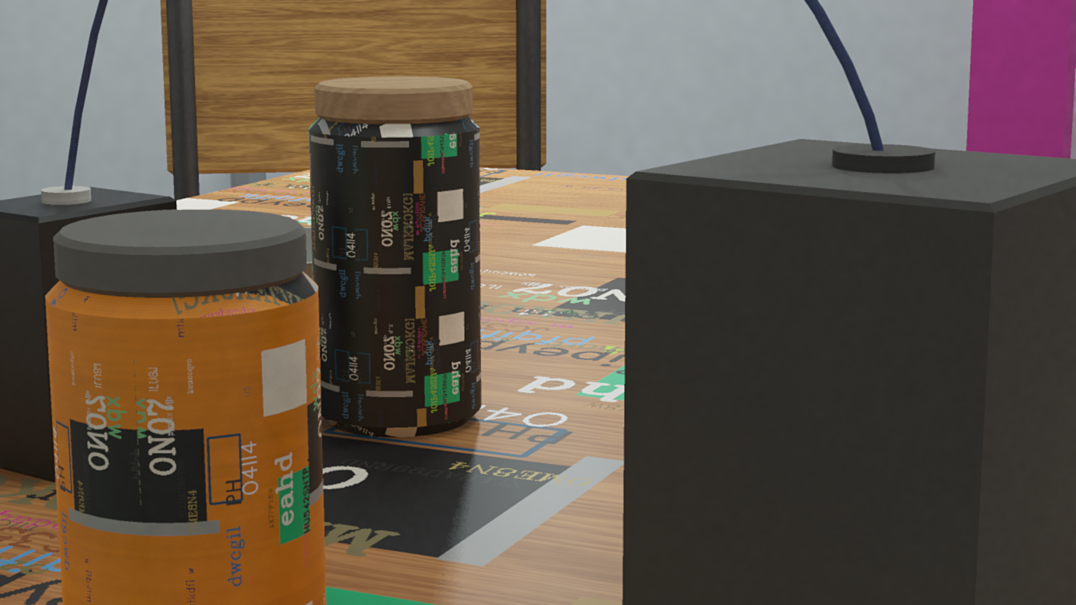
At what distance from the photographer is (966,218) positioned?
0.474 metres

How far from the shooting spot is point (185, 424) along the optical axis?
1.740ft

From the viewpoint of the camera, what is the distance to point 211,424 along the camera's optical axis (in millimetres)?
532

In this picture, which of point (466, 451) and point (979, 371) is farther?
point (466, 451)

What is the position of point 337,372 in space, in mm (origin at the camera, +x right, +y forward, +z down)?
(-88, 804, 31)

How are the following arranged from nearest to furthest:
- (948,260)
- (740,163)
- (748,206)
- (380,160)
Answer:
(948,260) → (748,206) → (740,163) → (380,160)

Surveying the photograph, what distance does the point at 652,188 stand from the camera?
52.8cm

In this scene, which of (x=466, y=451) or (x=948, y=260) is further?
(x=466, y=451)

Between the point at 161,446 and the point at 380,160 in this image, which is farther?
the point at 380,160

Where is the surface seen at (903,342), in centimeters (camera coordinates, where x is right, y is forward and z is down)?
(9.8, 49.0, 1.1)

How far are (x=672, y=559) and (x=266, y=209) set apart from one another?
0.956 meters

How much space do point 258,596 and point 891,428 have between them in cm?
19.5

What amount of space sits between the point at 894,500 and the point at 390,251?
0.335 m

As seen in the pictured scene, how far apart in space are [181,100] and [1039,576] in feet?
5.177

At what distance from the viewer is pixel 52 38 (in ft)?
11.181

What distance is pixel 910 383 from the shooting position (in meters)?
0.491

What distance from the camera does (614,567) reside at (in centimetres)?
64.2

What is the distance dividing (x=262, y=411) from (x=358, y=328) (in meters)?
0.254

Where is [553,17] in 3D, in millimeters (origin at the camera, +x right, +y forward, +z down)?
(30, 3523, -549)

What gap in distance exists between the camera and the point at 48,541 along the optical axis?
67.0 cm

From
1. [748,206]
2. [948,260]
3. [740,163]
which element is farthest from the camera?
[740,163]

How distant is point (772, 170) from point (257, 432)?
0.170 metres

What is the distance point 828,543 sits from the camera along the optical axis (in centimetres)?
51.4
